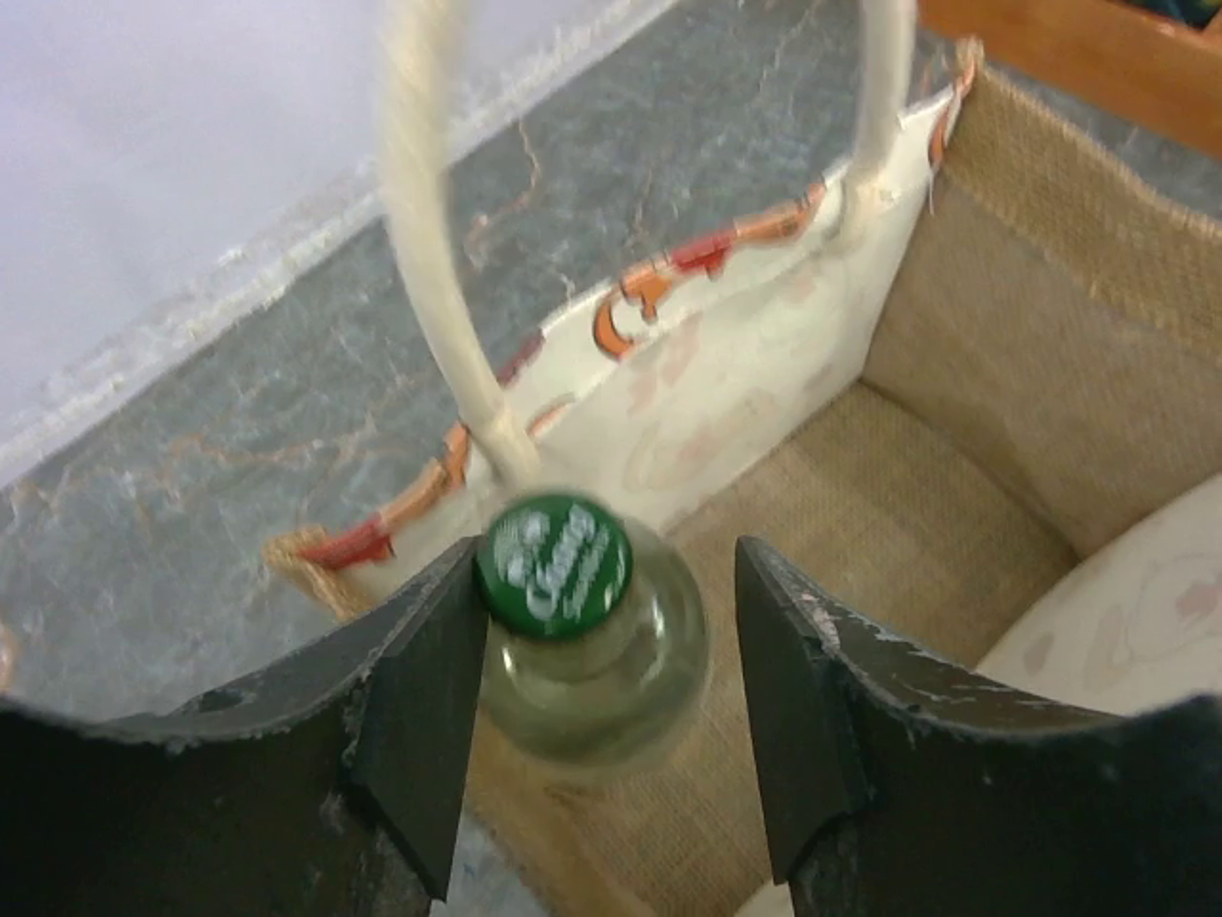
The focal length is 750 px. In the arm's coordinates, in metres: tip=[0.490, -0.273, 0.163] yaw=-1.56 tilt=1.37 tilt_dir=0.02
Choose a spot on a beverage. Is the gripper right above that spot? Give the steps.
Beverage: pixel (596, 663)
Going straight down, the gripper lands at: (610, 553)
Gap right in the picture ≈ -0.002 m
Gap up in the picture ≈ -0.021 m
Picture right, in the arm's axes = (cos(yaw), sin(yaw)) = (cos(-1.56), sin(-1.56)) = (0.011, -1.000)
Picture up, in the arm's axes = (-sin(yaw), cos(yaw)) = (1.000, 0.011)
Move = gap right · picture right + gap up · picture up = -0.002 · (0.011, -1.000) + (-0.021) · (1.000, 0.011) = (-0.021, 0.002) m
Target = tip + move = (0.490, -0.273) + (-0.021, 0.002) = (0.469, -0.271) m
Distance to move = √((-0.021)² + 0.002²) = 0.021 m
Lined up (within 0.02 m)? 0.021 ≥ 0.02, so no
